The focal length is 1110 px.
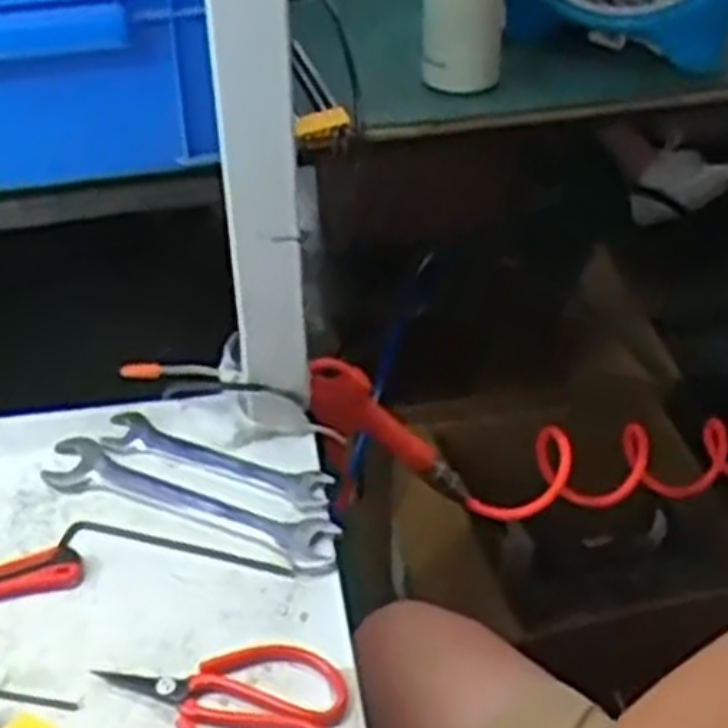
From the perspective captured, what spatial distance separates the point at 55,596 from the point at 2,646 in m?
0.038

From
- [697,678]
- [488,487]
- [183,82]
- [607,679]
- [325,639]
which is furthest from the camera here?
[488,487]

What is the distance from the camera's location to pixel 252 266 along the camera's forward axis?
2.129ft

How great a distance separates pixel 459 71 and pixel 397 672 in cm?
41.0

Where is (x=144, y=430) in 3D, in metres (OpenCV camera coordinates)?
(-0.143, 0.044, 0.726)

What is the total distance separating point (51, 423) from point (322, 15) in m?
0.371

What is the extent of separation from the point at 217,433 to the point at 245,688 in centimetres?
18.9

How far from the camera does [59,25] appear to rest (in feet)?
2.067

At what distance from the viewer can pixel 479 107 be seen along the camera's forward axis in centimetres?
79.4

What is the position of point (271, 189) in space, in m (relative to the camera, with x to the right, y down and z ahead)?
(-0.051, -0.096, 0.613)

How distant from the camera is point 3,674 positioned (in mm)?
593

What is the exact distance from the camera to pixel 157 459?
2.308 feet

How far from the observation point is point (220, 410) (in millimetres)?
723

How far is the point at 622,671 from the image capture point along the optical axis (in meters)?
1.037

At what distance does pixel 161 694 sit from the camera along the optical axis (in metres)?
0.577

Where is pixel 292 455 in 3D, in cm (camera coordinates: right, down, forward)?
(-4.5, 5.8, 70.4)

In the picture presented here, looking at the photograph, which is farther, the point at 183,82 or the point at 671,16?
the point at 671,16

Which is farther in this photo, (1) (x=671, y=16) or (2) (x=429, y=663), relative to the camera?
(1) (x=671, y=16)

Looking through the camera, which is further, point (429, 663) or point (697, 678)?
point (429, 663)

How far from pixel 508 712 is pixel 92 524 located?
27.8 cm

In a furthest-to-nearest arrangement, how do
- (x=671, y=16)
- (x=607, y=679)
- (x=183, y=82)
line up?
(x=607, y=679) > (x=671, y=16) > (x=183, y=82)

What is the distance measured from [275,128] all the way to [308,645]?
27.7 centimetres

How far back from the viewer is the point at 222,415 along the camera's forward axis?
0.721 meters
